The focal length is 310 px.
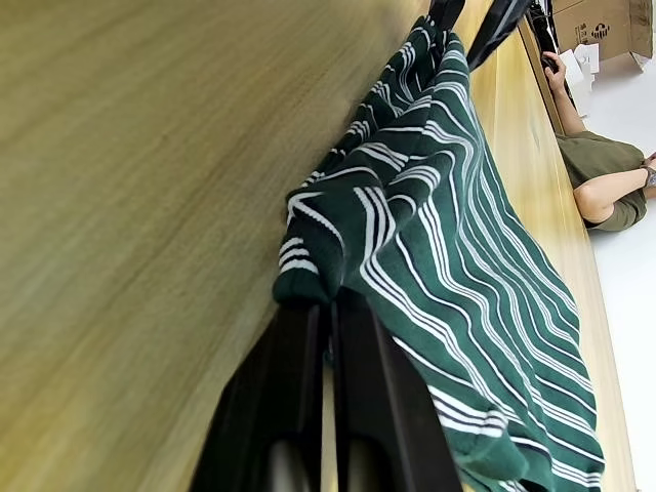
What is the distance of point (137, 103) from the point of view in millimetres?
79

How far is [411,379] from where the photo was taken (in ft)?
0.21

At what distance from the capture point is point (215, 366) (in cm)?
7.8

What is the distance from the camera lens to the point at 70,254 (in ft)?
0.21

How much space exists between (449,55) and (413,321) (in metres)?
0.17

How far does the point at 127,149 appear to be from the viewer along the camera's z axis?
7.5cm

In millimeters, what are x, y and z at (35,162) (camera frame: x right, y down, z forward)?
(-59, -21, 62)

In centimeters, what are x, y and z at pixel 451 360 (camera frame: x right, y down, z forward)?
(5.6, 4.3, 14.2)

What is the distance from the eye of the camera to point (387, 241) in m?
0.11

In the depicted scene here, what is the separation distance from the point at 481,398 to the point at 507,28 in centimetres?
22.4

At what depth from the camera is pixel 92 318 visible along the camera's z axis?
0.208 ft

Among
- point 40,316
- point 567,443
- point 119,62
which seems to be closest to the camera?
point 40,316

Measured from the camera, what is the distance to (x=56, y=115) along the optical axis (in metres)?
0.07

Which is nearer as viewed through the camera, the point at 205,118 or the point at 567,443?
the point at 205,118

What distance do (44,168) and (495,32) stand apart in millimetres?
245

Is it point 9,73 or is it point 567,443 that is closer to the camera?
point 9,73

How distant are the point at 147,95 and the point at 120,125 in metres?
0.01

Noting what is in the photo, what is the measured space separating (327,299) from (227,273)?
0.03 m

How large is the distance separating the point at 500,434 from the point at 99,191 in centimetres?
17.8

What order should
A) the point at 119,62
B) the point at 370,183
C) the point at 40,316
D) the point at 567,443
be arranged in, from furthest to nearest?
the point at 567,443 → the point at 370,183 → the point at 119,62 → the point at 40,316

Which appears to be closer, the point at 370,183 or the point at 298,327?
the point at 298,327

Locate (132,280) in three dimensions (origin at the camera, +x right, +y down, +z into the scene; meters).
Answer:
(-0.044, 0.003, 0.070)

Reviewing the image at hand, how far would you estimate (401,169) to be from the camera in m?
0.13
